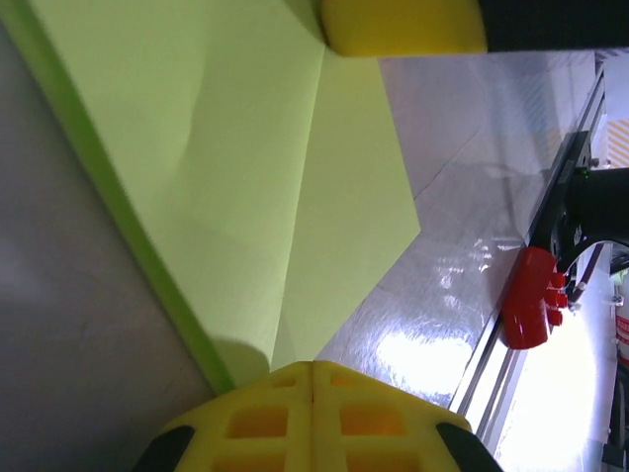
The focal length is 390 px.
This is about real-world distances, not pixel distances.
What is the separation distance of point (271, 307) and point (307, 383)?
20mm

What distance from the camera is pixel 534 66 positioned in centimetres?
26.5

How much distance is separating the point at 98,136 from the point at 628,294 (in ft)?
2.88

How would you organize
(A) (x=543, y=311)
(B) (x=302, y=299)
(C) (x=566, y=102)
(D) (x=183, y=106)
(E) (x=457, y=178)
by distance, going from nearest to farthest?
(D) (x=183, y=106)
(B) (x=302, y=299)
(E) (x=457, y=178)
(A) (x=543, y=311)
(C) (x=566, y=102)

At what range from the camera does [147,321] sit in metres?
0.07

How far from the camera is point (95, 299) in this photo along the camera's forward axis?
0.06m

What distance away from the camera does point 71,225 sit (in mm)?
60

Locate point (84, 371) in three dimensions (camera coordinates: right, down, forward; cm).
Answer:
(-3.7, 2.2, 6.2)

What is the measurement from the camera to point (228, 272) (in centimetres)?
8.1

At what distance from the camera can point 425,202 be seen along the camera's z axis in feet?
0.49

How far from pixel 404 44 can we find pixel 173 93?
55 mm

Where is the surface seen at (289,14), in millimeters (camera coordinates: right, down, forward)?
(-6, -53, 91)

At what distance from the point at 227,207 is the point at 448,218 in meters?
0.11

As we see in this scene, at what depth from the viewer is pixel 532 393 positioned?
0.28 meters

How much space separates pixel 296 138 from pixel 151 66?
39 millimetres

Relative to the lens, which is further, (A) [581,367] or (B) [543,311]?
(A) [581,367]

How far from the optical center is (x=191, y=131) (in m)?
0.07

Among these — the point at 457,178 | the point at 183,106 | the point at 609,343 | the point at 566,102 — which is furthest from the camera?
the point at 609,343

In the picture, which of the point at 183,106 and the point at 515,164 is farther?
the point at 515,164

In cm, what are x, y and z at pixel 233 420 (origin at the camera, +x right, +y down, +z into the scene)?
(-1.4, 3.3, 6.9)

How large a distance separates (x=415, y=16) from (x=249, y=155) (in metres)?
0.05

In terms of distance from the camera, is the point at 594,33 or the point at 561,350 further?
the point at 561,350

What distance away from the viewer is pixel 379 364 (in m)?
0.13
